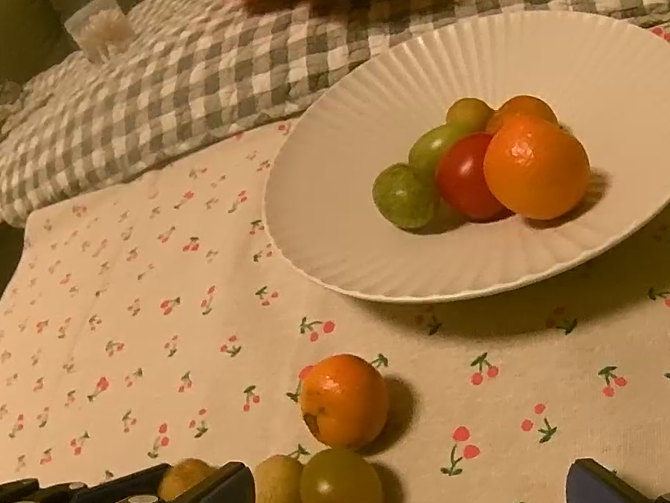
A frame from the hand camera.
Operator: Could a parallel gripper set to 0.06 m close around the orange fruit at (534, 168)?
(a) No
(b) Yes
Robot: (b) Yes
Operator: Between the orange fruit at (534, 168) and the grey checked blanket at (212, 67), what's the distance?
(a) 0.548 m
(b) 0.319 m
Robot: (b) 0.319 m
